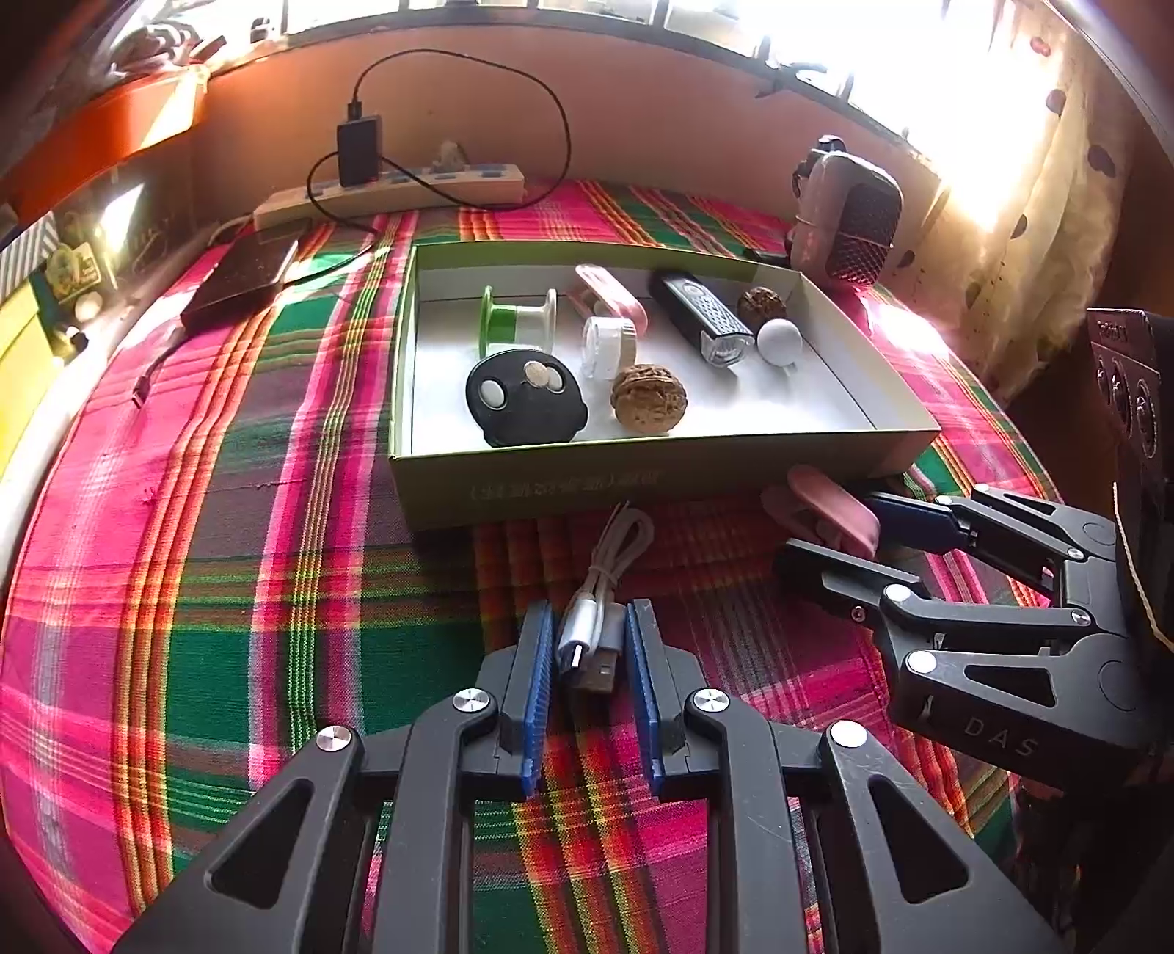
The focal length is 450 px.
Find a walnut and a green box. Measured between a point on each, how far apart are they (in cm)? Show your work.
Walnut: pixel (650, 402), depth ≈ 16.2 cm
Green box: pixel (470, 485), depth ≈ 12.4 cm
Offset in the image plane ≈ 6.4 cm
Depth offset = 16.2 - 12.4 = 3.8 cm
Straight-line distance = √(offset in the image plane² + depth offset²) = √(6.4² + 3.8²) = 7.4 cm
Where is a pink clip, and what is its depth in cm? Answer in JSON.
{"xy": [601, 296], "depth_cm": 20.0}
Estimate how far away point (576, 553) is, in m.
0.14
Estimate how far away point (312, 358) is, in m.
0.18
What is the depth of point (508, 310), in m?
0.17
